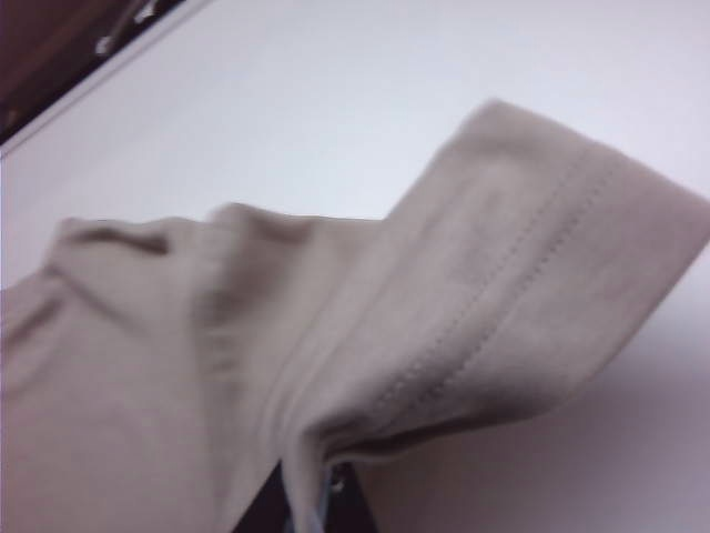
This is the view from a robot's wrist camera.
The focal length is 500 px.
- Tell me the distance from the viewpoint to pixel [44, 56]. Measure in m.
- Its depth is about 0.451 meters.
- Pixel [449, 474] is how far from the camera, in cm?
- Looks like 16.1 centimeters.
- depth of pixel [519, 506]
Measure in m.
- Looks like 0.147 meters.
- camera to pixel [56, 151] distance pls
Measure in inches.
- 15.2 inches, roughly.
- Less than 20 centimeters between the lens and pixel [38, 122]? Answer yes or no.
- No
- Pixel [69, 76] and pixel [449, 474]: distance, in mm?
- The distance is about 425 millimeters.
